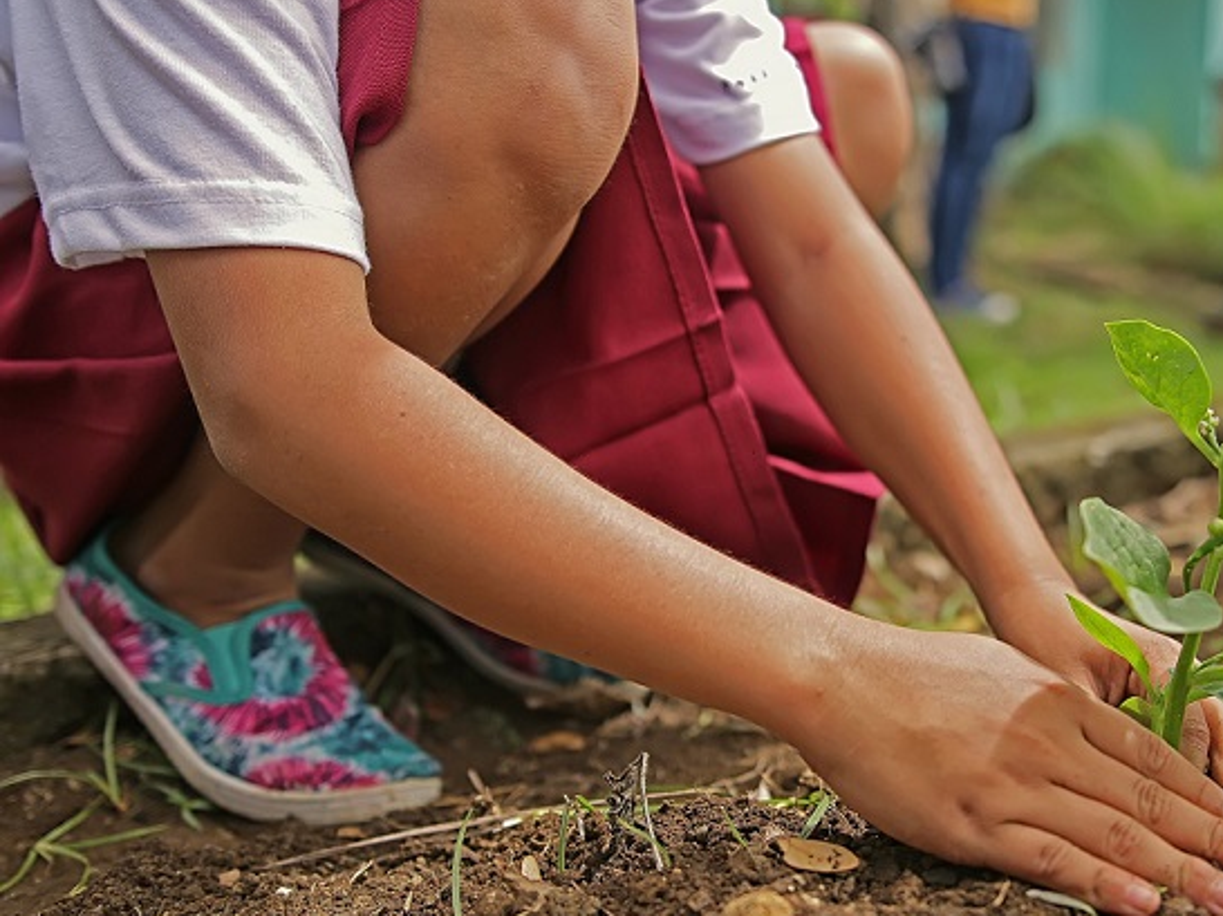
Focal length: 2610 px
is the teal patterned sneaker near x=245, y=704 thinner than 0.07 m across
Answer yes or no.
No

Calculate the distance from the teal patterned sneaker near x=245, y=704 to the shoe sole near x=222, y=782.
0.036 m

